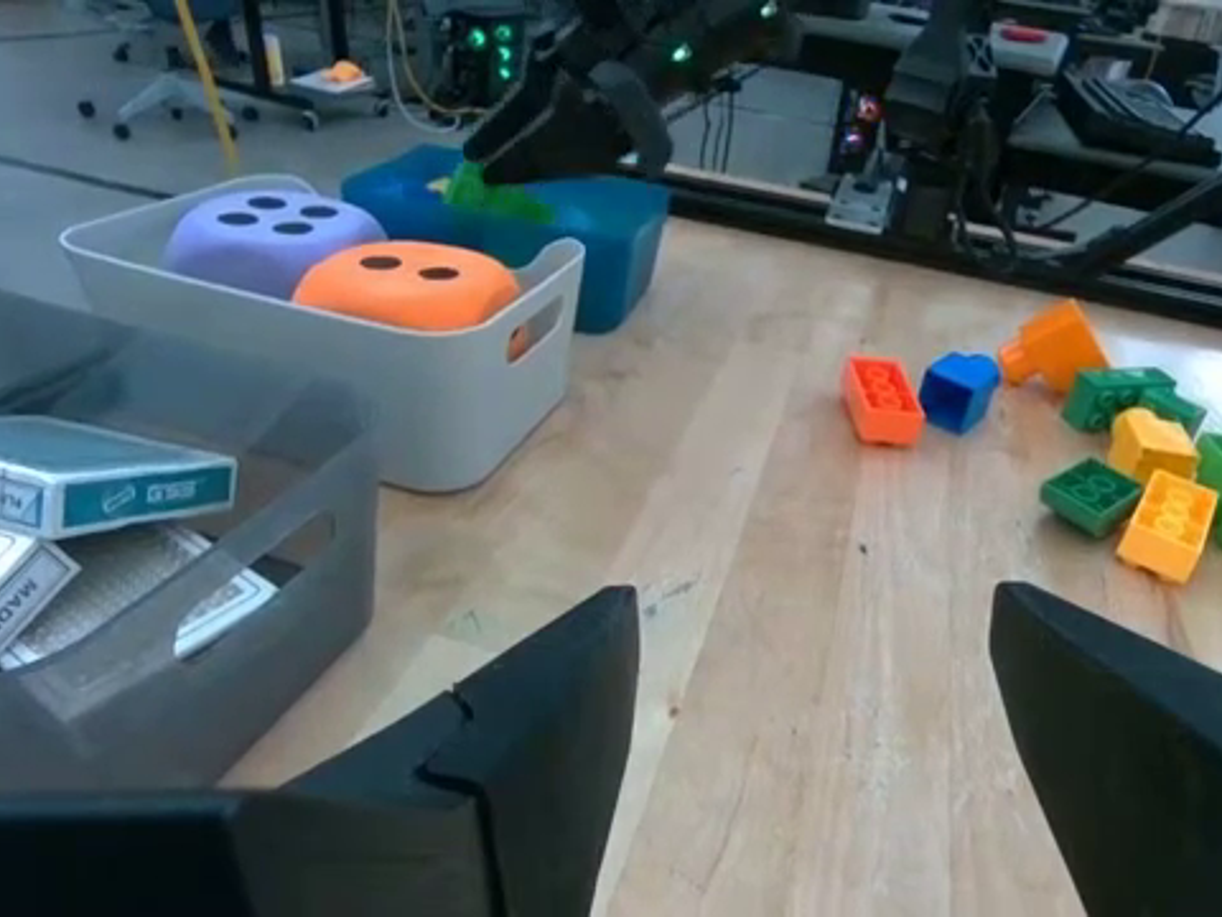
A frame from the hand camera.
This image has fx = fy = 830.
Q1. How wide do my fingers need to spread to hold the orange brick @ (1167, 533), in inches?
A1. 1.3

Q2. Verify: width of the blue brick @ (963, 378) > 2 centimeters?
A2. yes

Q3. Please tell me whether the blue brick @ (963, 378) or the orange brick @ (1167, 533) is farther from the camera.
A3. blue brick

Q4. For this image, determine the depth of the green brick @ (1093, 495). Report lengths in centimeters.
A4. 41.0

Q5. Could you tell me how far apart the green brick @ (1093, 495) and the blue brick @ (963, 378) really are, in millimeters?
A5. 103

